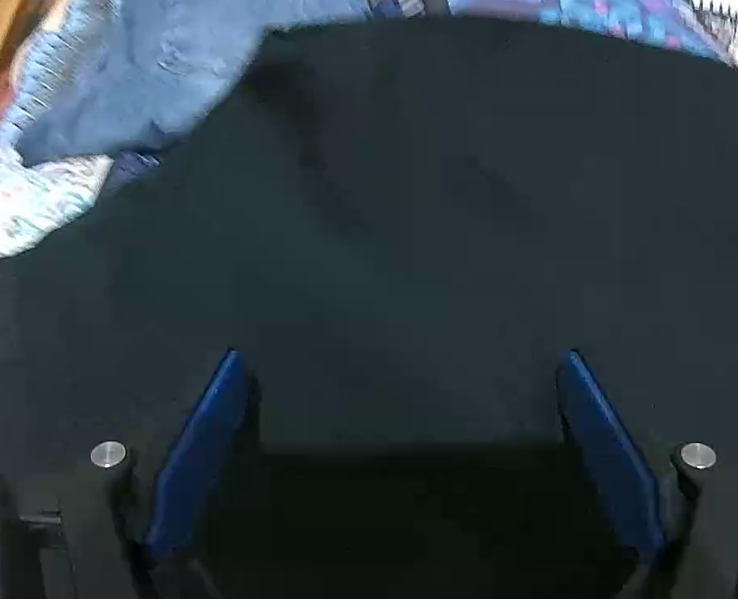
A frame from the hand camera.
From the viewpoint of this photo, the point at (277, 480) is 12.3 centimetres away.
Measured point to point, the point at (513, 197) and the point at (354, 158) are 5.1 centimetres apart.
From the lens, the point at (513, 212) is about 13.6 centimetres away.
The point at (559, 46) has a depth from the camera of 15.3 centimetres.
From where the picture was taken, the point at (304, 421) is about 12.8 centimetres away.
